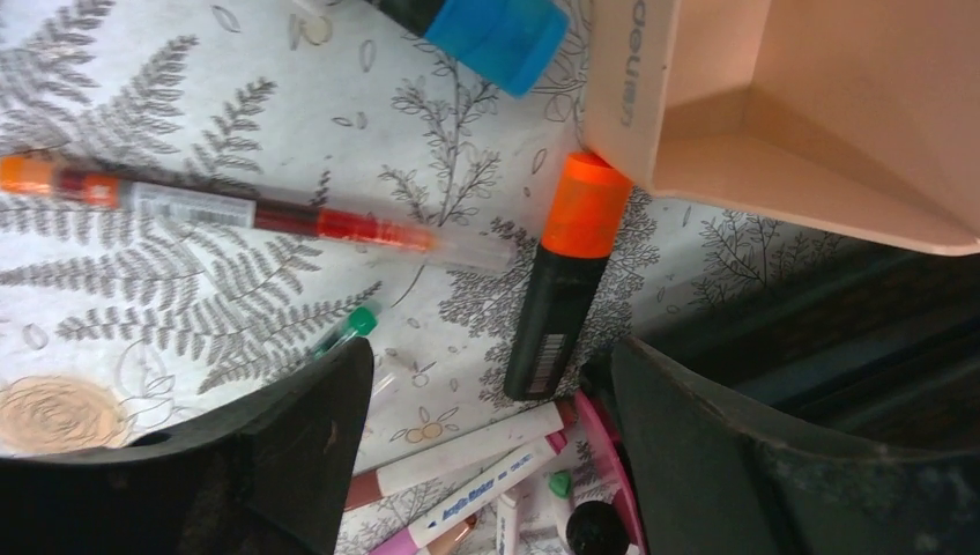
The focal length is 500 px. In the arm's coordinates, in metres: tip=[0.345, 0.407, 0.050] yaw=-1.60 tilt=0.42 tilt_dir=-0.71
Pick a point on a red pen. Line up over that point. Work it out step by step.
Red pen: at (29, 176)
Where the gripper would land: (462, 275)
Error right in the image ~ -0.111 m
Error up in the image ~ 0.052 m
Image right, in the arm's axes = (cos(yaw), sin(yaw)) = (cos(-1.60), sin(-1.60)) = (-0.029, -1.000)
Image up, in the arm's axes = (-sin(yaw), cos(yaw)) = (1.000, -0.029)
Move = error right * image right + error up * image up = -0.111 * (-0.029, -1.000) + 0.052 * (1.000, -0.029) = (0.055, 0.109) m
Target = tip + move = (0.345, 0.407) + (0.055, 0.109) = (0.400, 0.516) m
Distance to move = sqrt(0.055**2 + 0.109**2) = 0.122 m
Lined up before the move (within 0.02 m)? 0.122 >= 0.02, so no
